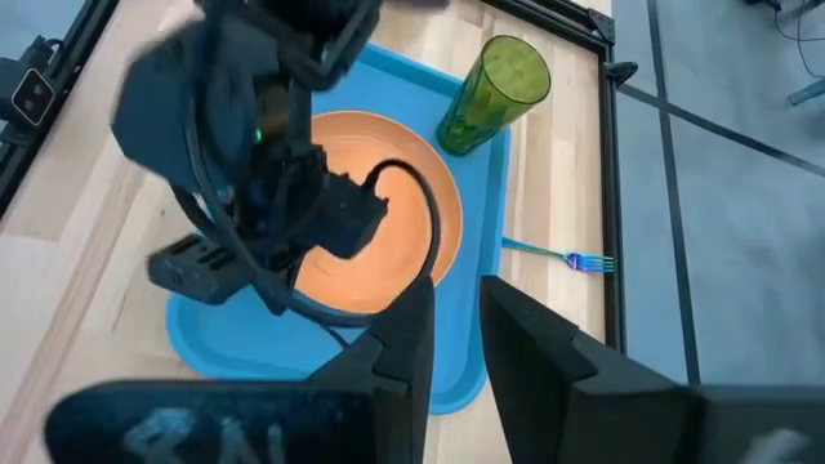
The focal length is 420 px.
As the camera sees it, are both 'the gripper isn't left of the cup' and 'the cup isn't right of the gripper' true?
=> No
If the gripper's shell got scuffed by the cup, which side, left or right in the camera's view, would the scuff most likely be on?
=> Right
